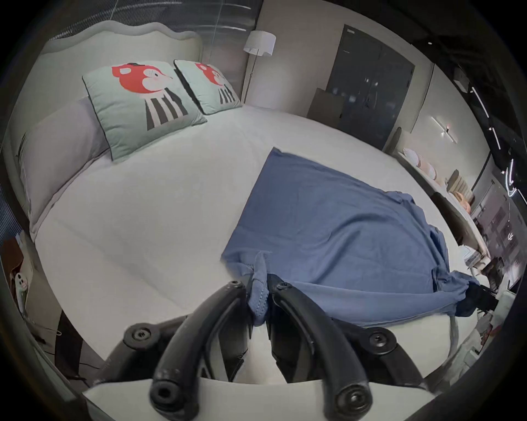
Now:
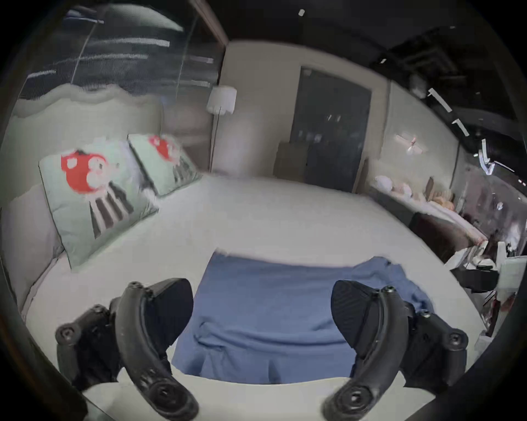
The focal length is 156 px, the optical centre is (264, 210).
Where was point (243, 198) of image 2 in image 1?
[287, 125]
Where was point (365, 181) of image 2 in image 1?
[394, 148]
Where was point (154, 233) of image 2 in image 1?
[208, 133]
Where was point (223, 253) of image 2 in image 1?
[279, 151]
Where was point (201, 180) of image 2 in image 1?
[242, 107]
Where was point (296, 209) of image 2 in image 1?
[335, 142]
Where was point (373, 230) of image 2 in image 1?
[399, 180]
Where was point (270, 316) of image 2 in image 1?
[329, 197]
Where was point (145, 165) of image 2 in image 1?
[191, 86]
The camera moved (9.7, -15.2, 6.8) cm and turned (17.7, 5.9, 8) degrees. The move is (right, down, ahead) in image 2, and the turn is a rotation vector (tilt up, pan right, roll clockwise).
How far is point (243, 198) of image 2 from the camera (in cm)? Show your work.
Same point in image 1: (287, 125)
Lens distortion: too large to triangulate
Depth ≈ 79.4 cm
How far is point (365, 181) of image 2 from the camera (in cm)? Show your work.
Same point in image 1: (394, 148)
Lens distortion: too large to triangulate
Depth ≈ 252.5 cm
